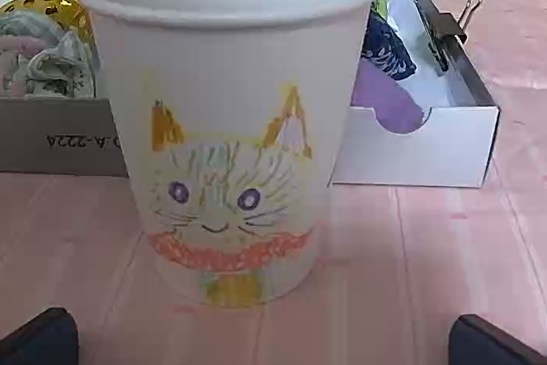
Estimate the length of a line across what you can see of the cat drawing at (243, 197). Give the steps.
Actual size ≈ 4.0 cm
Endpoints: (147, 207), (302, 192)
Size in pixels = sqrt((302 - 147)^2 + (207 - 192)^2) = 156 px
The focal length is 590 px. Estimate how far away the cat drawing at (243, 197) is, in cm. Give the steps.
Depth = focal length * actual size / size in pixels = 590 * 4.0 / 156 = 15.1 cm
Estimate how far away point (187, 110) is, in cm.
12.6
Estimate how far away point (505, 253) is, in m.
0.18
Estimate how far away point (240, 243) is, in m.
0.15
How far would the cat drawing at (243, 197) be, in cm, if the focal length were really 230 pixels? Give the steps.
Depth = focal length * actual size / size in pixels = 230 * 4.0 / 156 = 5.9 cm
